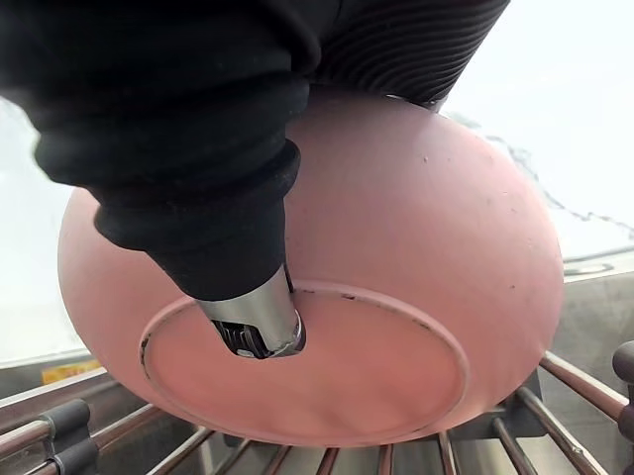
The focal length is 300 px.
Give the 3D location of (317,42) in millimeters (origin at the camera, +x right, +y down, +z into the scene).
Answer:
(1, -36, 52)

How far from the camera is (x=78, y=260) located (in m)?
0.12

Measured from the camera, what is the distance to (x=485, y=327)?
4.12 inches

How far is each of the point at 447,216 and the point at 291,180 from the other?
0.179 ft

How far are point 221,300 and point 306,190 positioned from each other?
4.1 centimetres

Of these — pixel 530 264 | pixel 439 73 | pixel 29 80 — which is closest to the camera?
pixel 29 80

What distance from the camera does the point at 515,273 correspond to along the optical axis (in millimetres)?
100

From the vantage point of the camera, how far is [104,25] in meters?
0.04

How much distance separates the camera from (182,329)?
0.12 meters

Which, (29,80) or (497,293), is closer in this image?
(29,80)

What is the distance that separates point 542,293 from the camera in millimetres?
106

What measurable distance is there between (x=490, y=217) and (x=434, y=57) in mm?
49

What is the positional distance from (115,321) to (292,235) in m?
0.08

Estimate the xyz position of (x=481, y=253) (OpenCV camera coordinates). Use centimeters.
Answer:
(5.4, 0.1, 9.5)

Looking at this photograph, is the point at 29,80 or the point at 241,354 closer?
the point at 29,80

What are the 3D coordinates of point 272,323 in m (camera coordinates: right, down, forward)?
(-0.010, 0.020, 0.082)

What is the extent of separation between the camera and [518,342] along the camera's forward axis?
0.11 meters

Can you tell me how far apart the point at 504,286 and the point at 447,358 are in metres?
0.03

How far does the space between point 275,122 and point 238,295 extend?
0.04m

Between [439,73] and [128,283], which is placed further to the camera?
[128,283]

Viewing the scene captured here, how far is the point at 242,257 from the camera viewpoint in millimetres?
61

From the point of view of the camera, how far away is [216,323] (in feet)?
0.26

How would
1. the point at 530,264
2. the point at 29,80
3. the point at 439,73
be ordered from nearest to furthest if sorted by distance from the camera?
the point at 29,80 < the point at 439,73 < the point at 530,264
